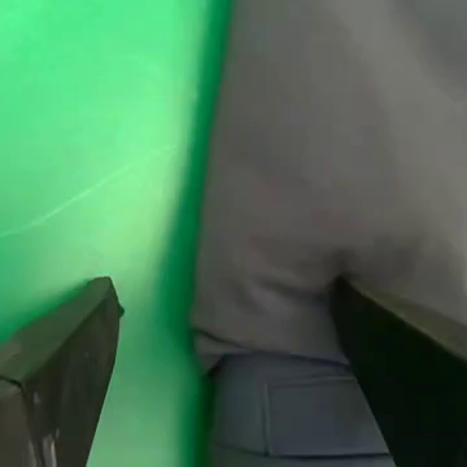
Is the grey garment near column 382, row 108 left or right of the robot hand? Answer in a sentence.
I'd say right.
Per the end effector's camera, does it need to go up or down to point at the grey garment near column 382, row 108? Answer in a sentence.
Head up to aim at the grey garment near column 382, row 108.
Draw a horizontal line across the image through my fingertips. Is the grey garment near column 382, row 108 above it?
Yes.
